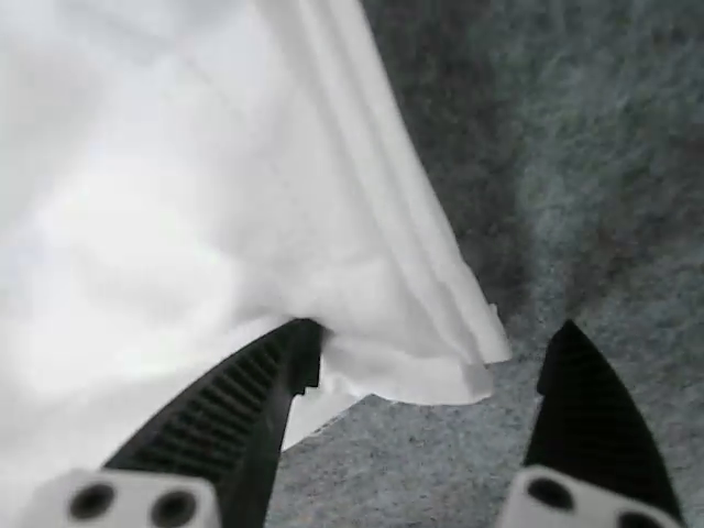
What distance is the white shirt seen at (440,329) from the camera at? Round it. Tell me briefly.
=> I'd estimate 12 centimetres.
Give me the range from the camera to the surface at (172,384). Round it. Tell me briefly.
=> I'd say 14 centimetres.
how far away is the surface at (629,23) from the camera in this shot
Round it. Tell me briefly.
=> Maybe 8 centimetres.
